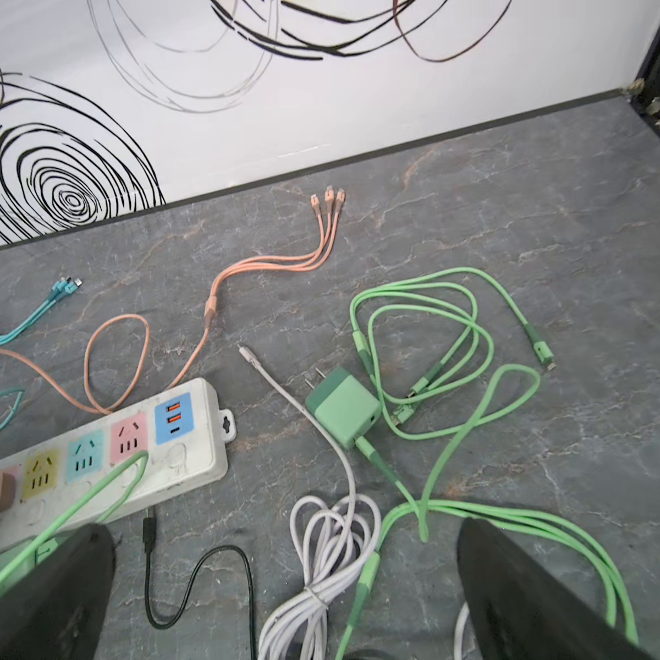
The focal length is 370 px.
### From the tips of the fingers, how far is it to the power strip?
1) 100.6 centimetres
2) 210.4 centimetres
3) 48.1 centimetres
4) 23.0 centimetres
4

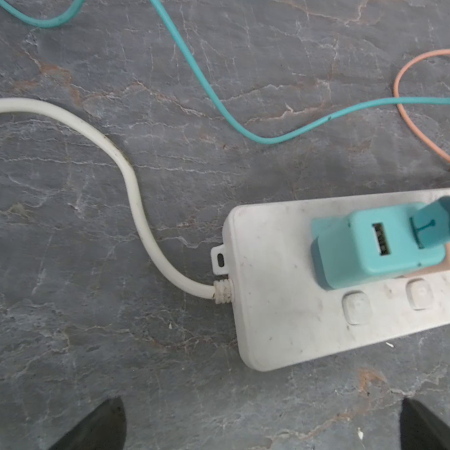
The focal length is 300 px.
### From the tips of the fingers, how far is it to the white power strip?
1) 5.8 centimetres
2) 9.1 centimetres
1

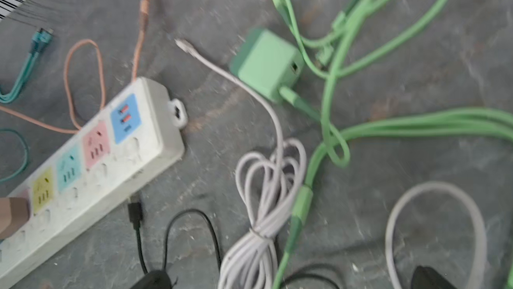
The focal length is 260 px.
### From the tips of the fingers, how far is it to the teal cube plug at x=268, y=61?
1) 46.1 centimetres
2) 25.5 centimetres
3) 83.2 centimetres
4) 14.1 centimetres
4

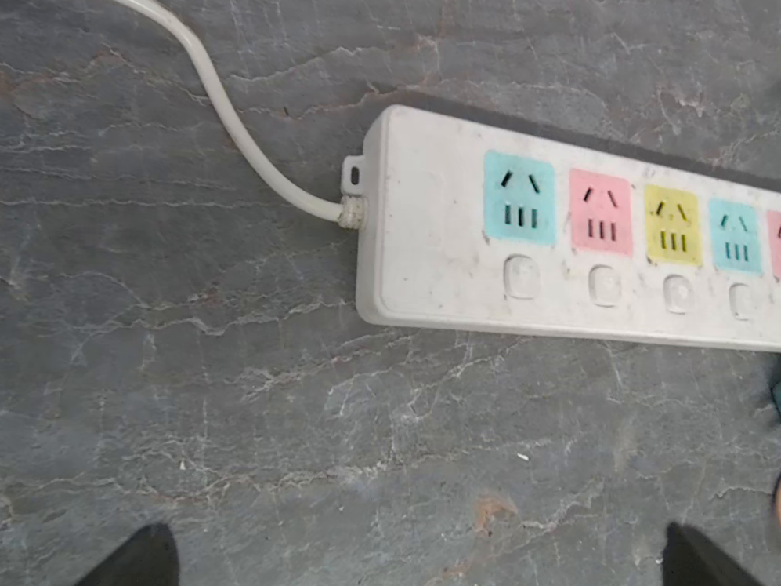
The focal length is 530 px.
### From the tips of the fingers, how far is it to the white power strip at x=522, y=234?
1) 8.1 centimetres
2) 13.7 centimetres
2

